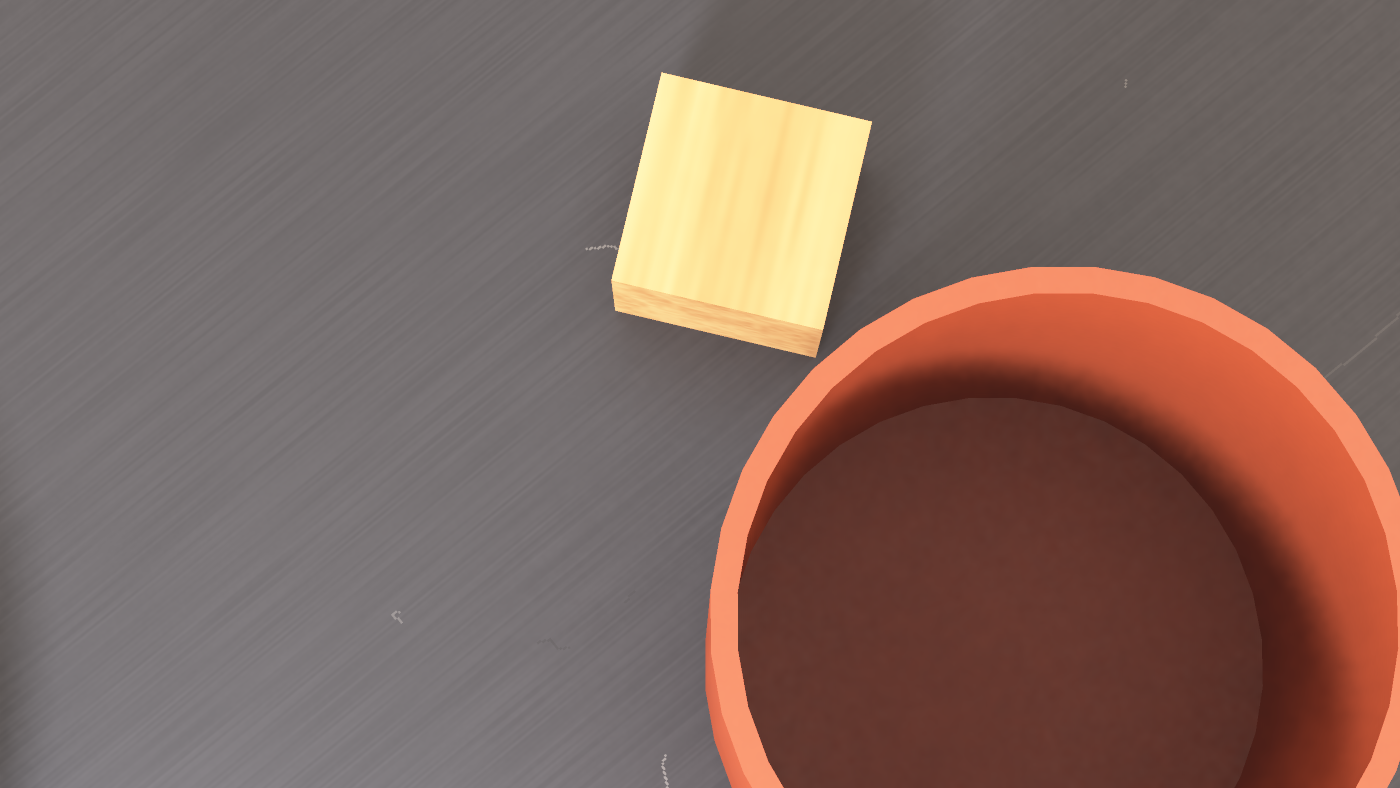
Query: Determine whether the block at [739, 214] is narrower than 0.47 inches. Reply YES or NO.
Result: NO.
Query: If I'm looking through this camera, how far away is the block at [739, 214] in inches?
Result: Approximately 20.0 inches.
